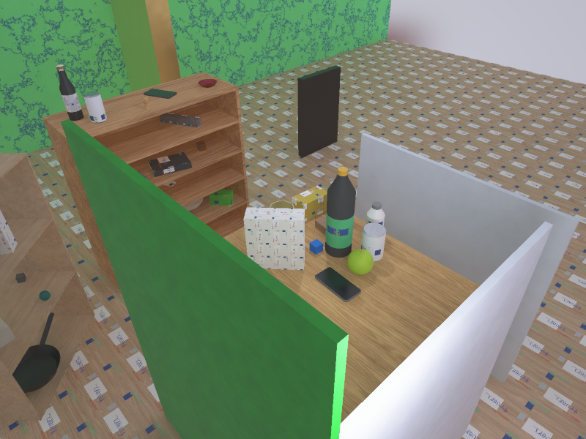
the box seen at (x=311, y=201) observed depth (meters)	1.59
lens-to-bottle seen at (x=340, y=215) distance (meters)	1.35
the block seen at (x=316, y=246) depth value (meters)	1.45
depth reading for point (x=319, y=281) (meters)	1.37
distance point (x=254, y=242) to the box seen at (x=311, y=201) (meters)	0.33
